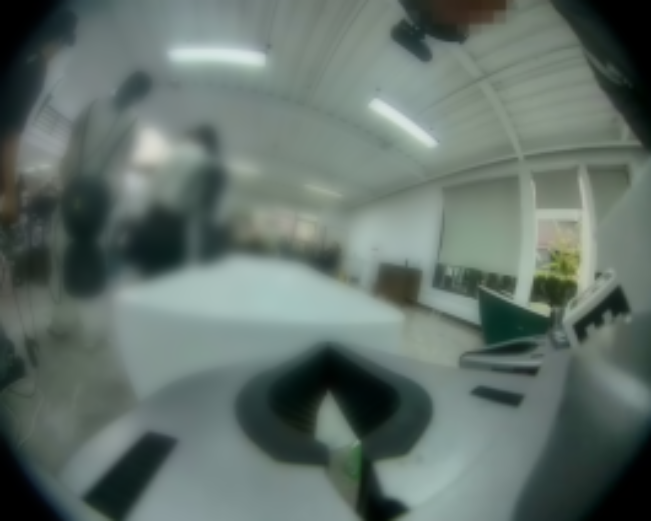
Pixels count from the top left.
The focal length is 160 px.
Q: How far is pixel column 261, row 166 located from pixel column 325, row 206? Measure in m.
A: 2.33
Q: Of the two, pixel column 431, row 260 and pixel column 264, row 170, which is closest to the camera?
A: pixel column 431, row 260
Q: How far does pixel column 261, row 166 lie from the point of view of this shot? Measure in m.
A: 3.83
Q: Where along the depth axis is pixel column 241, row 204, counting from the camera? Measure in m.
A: 4.63
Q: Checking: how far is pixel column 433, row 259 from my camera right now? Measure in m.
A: 2.98
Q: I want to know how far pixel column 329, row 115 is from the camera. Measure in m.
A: 2.13
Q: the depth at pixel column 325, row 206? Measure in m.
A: 5.29
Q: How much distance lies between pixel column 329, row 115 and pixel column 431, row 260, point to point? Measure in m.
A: 3.31
